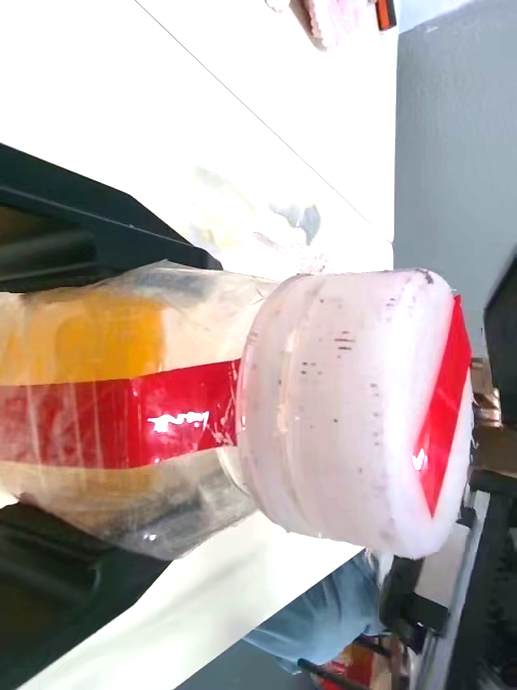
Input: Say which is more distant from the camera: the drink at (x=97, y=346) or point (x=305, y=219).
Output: point (x=305, y=219)
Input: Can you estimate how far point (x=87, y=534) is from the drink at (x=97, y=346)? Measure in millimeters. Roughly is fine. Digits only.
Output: 28
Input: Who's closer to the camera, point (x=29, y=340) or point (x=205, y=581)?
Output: point (x=29, y=340)
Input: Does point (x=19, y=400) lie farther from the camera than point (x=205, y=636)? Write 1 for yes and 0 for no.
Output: 0
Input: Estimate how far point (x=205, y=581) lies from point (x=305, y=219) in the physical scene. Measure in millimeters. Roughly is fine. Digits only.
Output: 235
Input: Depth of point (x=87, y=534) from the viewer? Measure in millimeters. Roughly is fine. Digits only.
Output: 62
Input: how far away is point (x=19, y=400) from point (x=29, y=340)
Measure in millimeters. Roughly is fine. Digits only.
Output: 9
